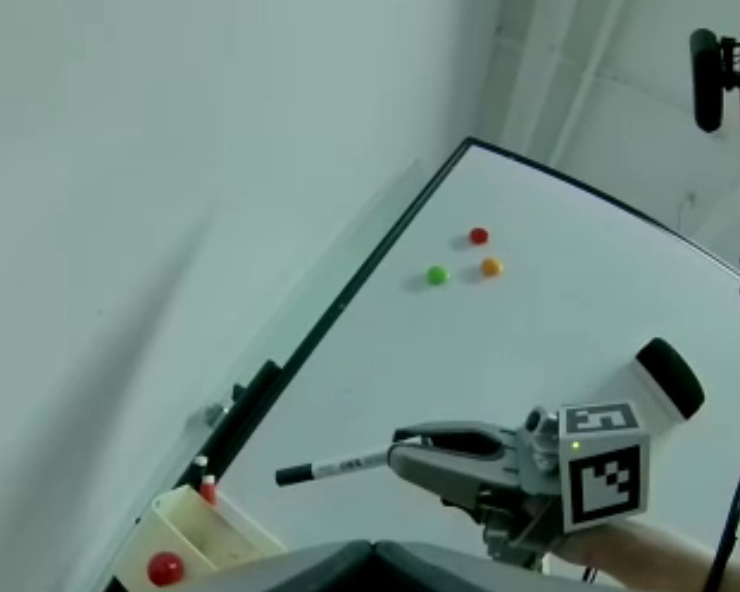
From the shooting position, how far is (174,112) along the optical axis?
590 millimetres

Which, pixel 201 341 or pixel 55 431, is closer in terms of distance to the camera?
pixel 55 431

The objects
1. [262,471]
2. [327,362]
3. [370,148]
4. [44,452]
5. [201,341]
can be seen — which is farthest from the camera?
[370,148]

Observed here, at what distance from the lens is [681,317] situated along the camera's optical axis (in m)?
0.450

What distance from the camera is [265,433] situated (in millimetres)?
386

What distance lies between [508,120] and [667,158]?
111.2cm

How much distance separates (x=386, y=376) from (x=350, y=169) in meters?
0.988

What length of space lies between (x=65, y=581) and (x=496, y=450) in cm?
118.9

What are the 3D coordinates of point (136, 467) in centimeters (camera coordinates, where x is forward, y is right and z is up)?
(80.2, -64.2, -44.5)

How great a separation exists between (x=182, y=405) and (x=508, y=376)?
0.879 metres

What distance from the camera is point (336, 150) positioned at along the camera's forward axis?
44.26 inches

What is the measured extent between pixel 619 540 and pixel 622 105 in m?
2.652

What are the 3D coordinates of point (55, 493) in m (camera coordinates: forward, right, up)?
(0.569, -0.712, -0.410)

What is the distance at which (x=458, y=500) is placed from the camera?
0.232 meters

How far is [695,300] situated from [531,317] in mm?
307

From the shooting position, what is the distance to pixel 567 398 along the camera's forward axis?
0.394 m

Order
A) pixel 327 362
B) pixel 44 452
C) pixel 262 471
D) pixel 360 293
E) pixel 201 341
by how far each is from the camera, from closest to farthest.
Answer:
pixel 262 471, pixel 327 362, pixel 360 293, pixel 44 452, pixel 201 341

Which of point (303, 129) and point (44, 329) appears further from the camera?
point (303, 129)

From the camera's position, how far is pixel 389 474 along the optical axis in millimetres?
356

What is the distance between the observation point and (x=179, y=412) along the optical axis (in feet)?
2.973

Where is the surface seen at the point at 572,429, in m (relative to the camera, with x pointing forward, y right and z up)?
(0.223, 0.145, -0.090)

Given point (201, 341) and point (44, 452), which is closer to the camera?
point (44, 452)

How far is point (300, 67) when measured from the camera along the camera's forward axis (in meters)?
0.824
